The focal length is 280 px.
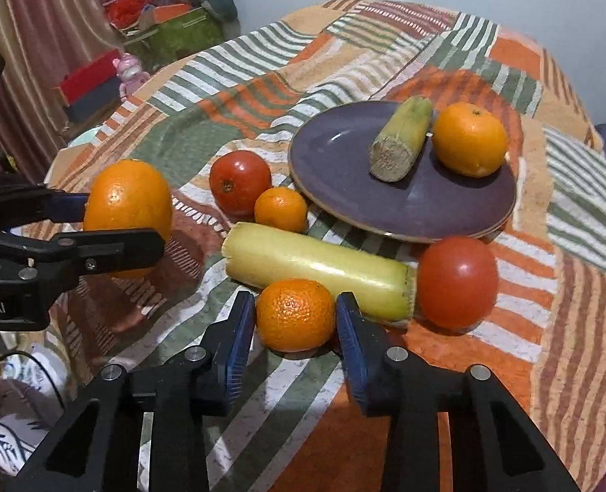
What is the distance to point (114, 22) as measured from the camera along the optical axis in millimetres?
928

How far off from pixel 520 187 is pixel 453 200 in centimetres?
8.2

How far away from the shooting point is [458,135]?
178mm

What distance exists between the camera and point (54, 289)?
2.52 inches

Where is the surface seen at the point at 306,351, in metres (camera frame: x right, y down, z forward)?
(0.002, 0.050, 0.128)

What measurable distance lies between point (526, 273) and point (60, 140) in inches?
49.36

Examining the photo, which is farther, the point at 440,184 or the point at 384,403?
the point at 440,184

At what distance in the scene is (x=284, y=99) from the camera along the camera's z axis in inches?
12.39

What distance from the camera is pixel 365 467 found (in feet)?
0.293

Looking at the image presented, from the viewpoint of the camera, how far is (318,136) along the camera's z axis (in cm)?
23.9

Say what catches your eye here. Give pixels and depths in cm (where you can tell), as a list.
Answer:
- purple plate (337, 158): 22.5 cm
- striped tablecloth (575, 295)
- orange (469, 140): 17.3 cm
- small mandarin (294, 314): 11.1 cm

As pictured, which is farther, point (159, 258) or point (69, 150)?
point (69, 150)

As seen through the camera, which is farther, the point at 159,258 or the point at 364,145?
the point at 364,145

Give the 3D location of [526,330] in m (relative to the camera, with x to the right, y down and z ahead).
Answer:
(0.139, 0.054, 0.129)

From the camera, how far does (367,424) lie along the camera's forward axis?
0.102 m

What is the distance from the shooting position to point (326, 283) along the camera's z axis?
0.452 ft

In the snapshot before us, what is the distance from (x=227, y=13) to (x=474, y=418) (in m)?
1.731

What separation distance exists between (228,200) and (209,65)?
299 mm
